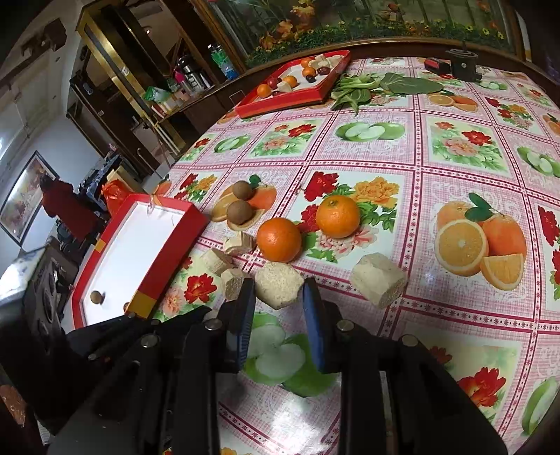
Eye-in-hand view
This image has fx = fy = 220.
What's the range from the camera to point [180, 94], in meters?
around 1.55 m

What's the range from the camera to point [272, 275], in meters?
around 0.12 m

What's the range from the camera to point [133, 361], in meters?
around 0.05 m

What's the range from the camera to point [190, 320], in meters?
around 0.13 m

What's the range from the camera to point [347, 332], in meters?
around 0.07 m

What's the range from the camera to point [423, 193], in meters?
around 0.15 m

